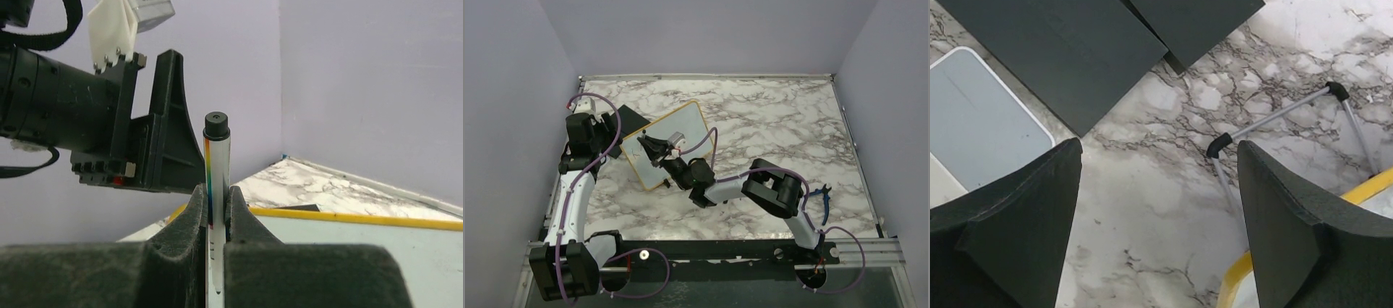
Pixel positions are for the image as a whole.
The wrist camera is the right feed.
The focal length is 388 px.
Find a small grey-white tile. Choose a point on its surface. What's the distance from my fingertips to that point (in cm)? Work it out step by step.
Where the fingertips would meet: at (1158, 149), depth ~ 14.9 cm
Small grey-white tile: at (966, 117), depth ~ 27.1 cm
Forward = object depth - fingertip depth = 27.1 - 14.9 = 12.2 cm
Right of the fingertips ~ -14.2 cm
Down from the fingertips ~ -0.7 cm
Straight-line distance = sqrt(forward**2 + right**2 + down**2) = sqrt(12.2**2 + (-14.2)**2 + (-0.7)**2) = 18.7 cm
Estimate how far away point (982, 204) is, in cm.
8.5
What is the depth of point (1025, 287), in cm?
9.5
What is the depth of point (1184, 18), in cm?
32.4
